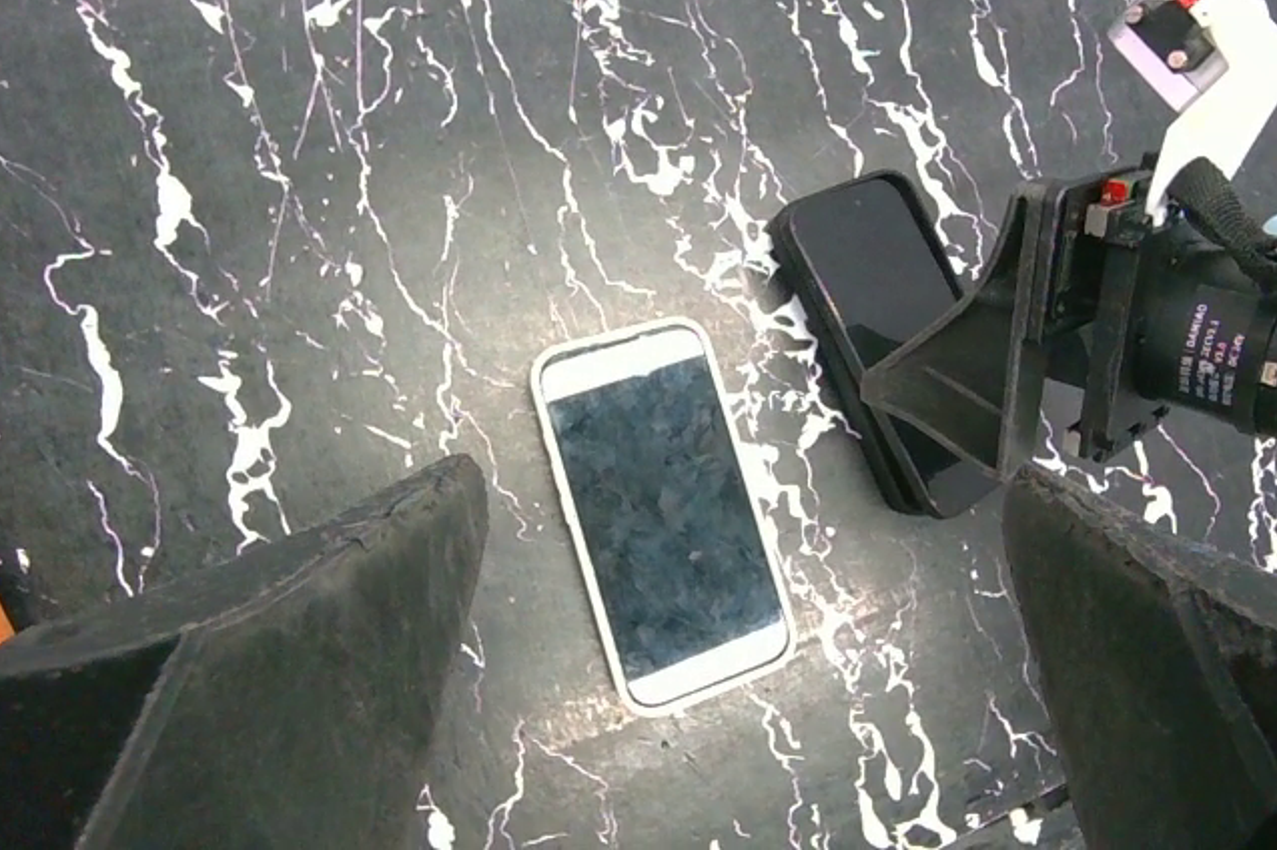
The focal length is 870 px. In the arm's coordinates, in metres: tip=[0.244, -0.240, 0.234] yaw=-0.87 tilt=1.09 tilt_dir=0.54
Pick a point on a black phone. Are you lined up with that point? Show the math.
Black phone: pixel (857, 247)
Where the gripper would land if lowered straight down: (590, 516)
Error right in the image ≈ 0.114 m
Error up in the image ≈ 0.123 m
Image right, in the arm's axes = (cos(yaw), sin(yaw)) = (cos(-0.87), sin(-0.87)) = (0.645, -0.764)
Image up, in the arm's axes = (-sin(yaw), cos(yaw)) = (0.764, 0.645)
Move = error right * image right + error up * image up = 0.114 * (0.645, -0.764) + 0.123 * (0.764, 0.645) = (0.168, -0.008) m
Goal = tip + move = (0.244, -0.240) + (0.168, -0.008) = (0.412, -0.248) m
Length of the move = sqrt(0.168^2 + (-0.008)^2) = 0.168 m
Lined up (within 0.02 m)? 0.168 >= 0.02, so no
